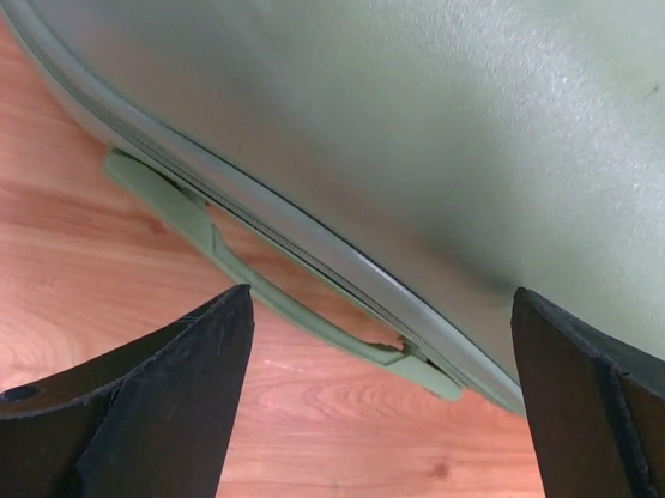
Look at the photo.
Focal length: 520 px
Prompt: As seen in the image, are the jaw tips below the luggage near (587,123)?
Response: Yes.

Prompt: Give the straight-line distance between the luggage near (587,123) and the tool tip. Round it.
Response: About 0.07 metres.

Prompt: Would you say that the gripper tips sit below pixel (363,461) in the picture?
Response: No.

